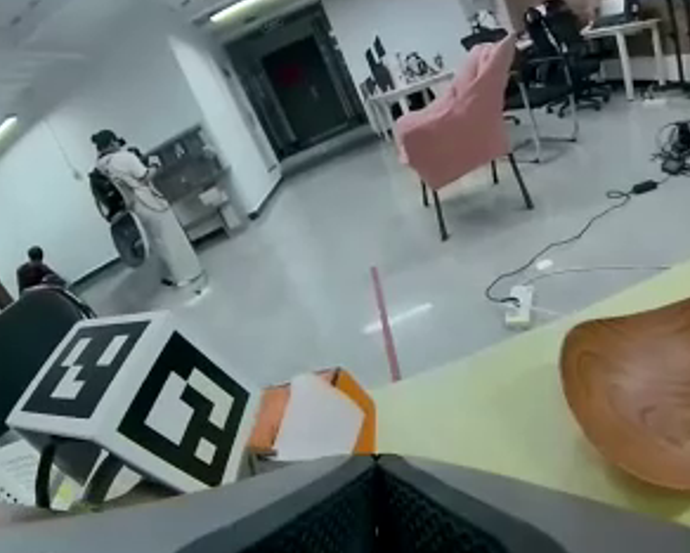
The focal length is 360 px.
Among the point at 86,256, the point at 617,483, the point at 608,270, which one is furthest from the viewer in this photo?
the point at 86,256

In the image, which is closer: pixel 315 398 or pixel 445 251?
pixel 315 398

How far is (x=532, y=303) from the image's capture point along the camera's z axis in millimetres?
1115

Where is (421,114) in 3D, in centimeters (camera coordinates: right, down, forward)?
(43.4, -94.4, 194.1)

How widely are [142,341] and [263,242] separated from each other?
311.8cm

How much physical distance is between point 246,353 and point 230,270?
4.445 feet

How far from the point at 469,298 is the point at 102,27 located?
472.8 cm

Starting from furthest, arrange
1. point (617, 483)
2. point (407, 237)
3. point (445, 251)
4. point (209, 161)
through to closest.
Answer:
point (209, 161) > point (407, 237) > point (445, 251) > point (617, 483)

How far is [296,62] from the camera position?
16.558 ft

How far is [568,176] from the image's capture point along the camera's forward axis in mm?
1813

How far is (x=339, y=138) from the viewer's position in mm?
5345

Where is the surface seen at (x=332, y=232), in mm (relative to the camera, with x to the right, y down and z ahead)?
(-97, -319, 2610)

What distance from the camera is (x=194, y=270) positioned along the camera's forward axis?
9.922ft

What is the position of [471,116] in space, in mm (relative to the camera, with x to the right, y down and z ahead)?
(577, -747, 1518)

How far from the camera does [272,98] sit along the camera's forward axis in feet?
17.224

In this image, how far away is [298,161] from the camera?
218.04 inches

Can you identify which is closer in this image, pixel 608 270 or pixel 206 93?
pixel 608 270

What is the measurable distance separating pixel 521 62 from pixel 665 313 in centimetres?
265.7

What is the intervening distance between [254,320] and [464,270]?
1133 mm

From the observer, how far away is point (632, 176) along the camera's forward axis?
151.7 centimetres

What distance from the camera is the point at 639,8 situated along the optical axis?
2421mm

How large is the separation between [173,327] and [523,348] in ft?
1.477

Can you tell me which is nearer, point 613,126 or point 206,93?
point 613,126
